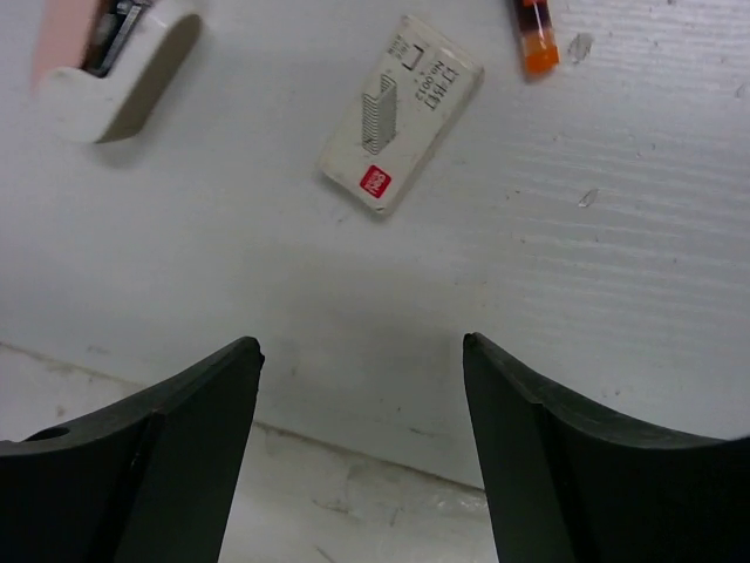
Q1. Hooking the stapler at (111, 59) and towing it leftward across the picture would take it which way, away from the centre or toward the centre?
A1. Away from the centre.

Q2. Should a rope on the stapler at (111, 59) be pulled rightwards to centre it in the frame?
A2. Yes.

